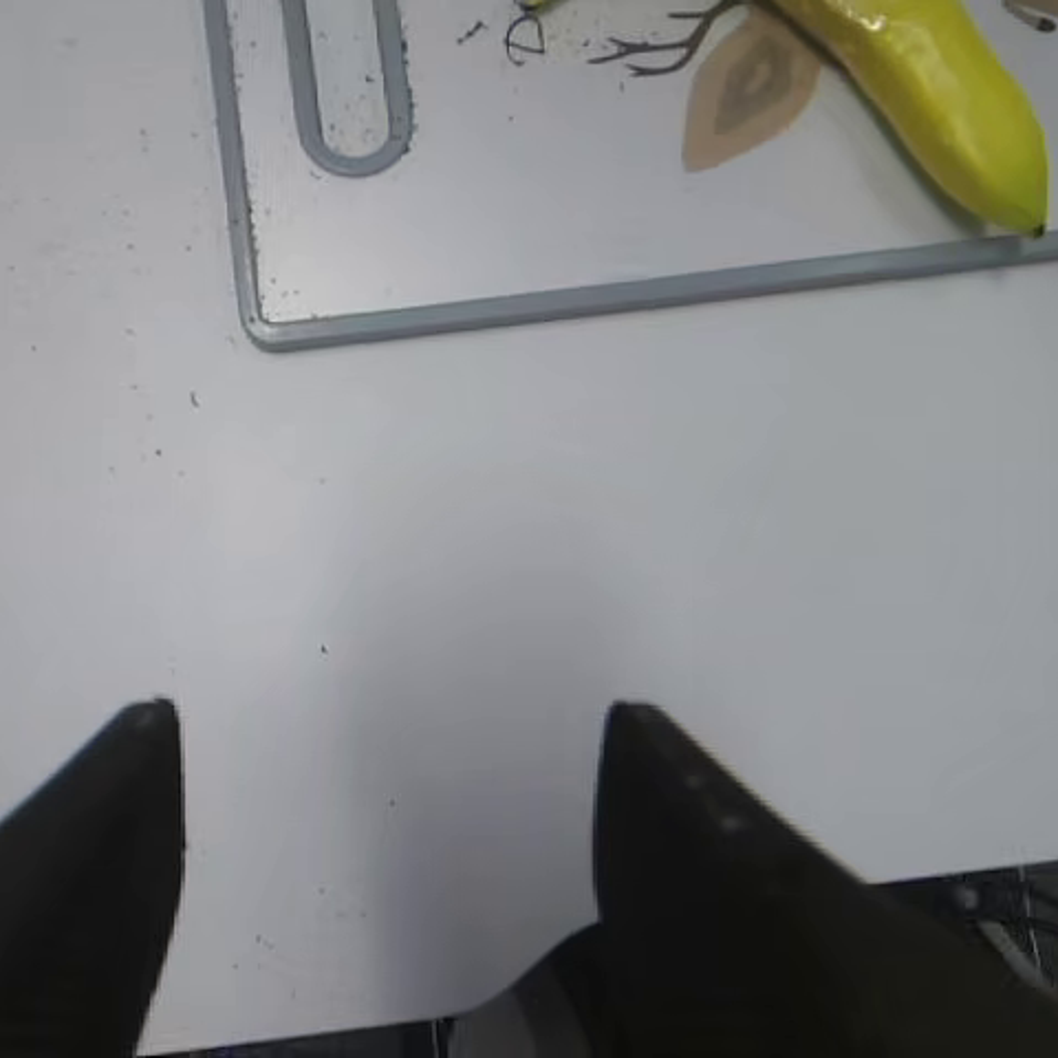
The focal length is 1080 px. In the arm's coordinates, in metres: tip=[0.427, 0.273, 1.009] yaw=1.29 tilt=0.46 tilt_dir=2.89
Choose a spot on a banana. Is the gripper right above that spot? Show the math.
Banana: at (918, 56)
Going straight down, the gripper lands at: (388, 666)
Gap right in the image ≈ 0.166 m
Gap up in the image ≈ 0.198 m
Image right, in the arm's axes = (cos(yaw), sin(yaw)) = (cos(1.29), sin(1.29)) = (0.277, 0.961)
Image up, in the arm's axes = (-sin(yaw), cos(yaw)) = (-0.961, 0.277)
Move = gap right × image right + gap up × image up = 0.166 × (0.277, 0.961) + 0.198 × (-0.961, 0.277) = (-0.144, 0.214) m
New position = tip + move = (0.427, 0.273) + (-0.144, 0.214) = (0.283, 0.487) m
Distance to move = √((-0.144)² + 0.214²) = 0.258 m
Lined up (within 0.02 m)? 0.258 ≥ 0.02, so no
